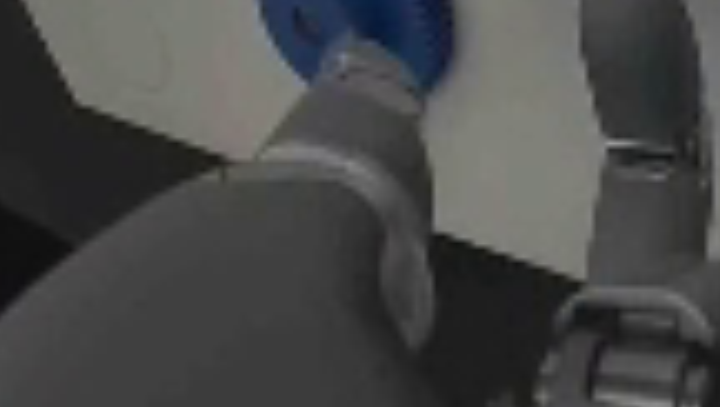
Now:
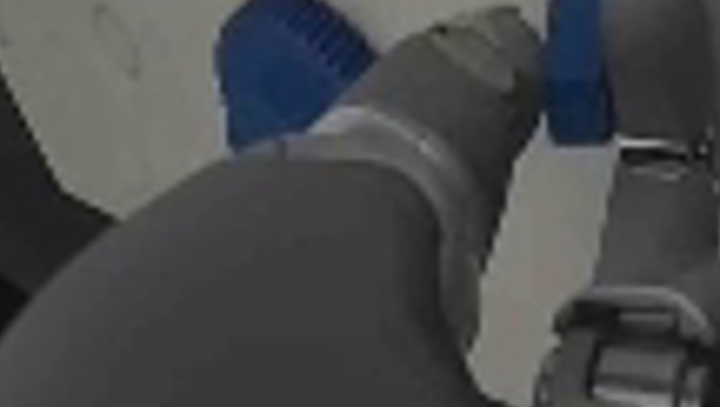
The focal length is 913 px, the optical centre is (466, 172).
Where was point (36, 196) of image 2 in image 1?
[48, 114]
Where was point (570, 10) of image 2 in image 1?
out of view
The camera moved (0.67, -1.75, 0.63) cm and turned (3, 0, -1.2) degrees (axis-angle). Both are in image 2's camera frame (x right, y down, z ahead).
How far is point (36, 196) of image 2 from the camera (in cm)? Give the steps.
In image 1: (48, 114)
Lens distortion: too large to triangulate
Estimated depth: about 46.1 cm
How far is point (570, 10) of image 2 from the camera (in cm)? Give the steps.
In image 1: out of view, so can't triangulate
Estimated depth: about 12.8 cm
